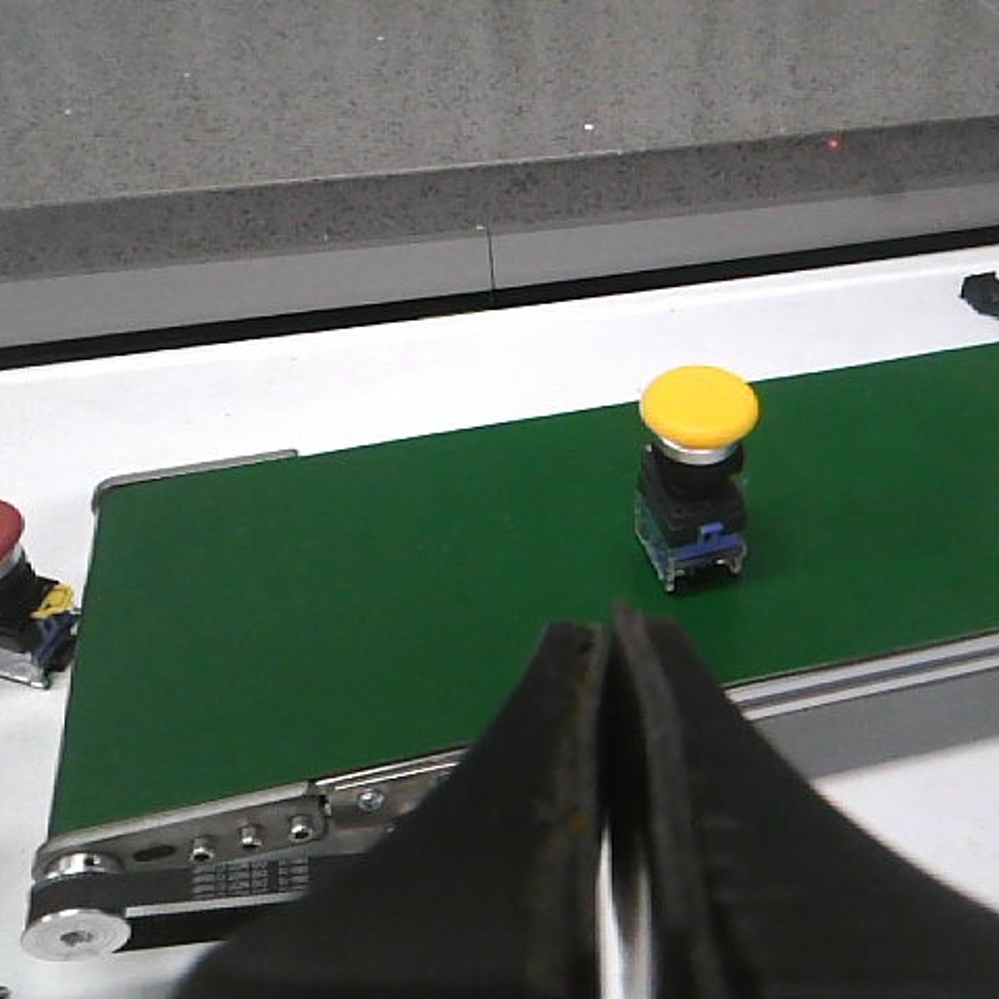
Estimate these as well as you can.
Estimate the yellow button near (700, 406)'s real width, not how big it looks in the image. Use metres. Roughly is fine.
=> 0.04m
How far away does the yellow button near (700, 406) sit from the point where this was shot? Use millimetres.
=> 313mm
